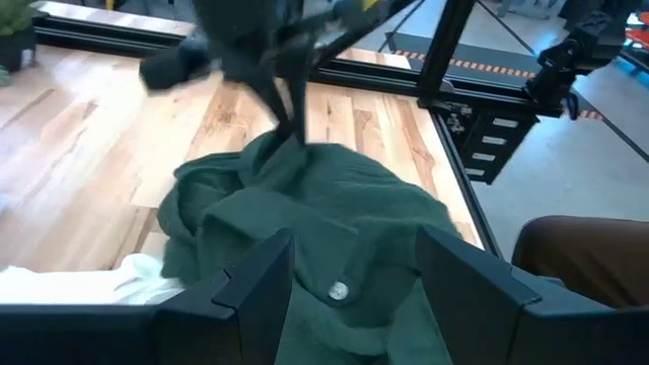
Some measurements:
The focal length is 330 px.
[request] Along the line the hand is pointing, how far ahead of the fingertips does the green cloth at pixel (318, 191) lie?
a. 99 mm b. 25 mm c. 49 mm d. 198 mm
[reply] d
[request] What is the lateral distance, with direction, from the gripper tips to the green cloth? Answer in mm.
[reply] left: 19 mm
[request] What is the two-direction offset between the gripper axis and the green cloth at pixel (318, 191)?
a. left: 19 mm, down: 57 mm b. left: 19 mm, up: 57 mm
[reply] a
